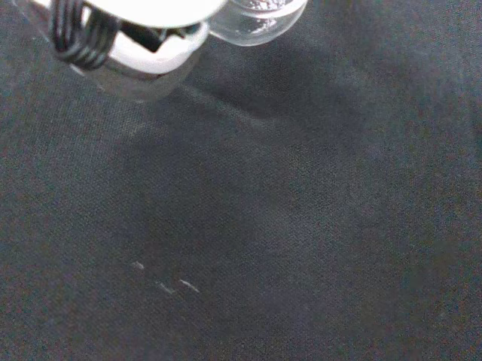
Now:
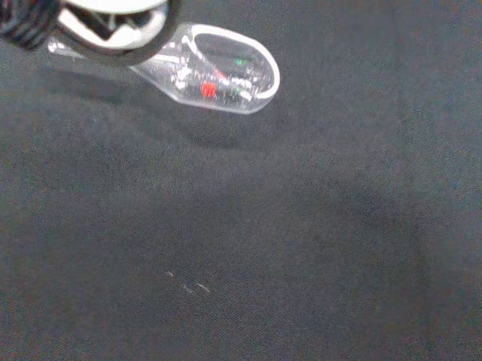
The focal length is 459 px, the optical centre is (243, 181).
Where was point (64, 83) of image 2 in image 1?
out of view
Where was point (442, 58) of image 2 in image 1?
out of view
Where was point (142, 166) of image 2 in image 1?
[103, 104]
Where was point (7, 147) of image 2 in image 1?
out of view
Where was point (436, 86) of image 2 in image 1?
out of view
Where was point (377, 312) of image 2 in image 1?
[444, 323]
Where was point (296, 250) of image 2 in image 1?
[327, 230]
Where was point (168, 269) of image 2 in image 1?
[137, 261]
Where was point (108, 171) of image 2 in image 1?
[50, 109]
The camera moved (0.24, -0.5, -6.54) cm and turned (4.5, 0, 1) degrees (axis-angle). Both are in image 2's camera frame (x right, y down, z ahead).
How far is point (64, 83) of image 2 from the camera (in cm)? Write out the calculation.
Same point in image 1: out of view, so can't triangulate
Depth ≈ 22.0 cm
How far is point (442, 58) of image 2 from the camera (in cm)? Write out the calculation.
Same point in image 1: out of view, so can't triangulate
Depth ≈ 27.7 cm
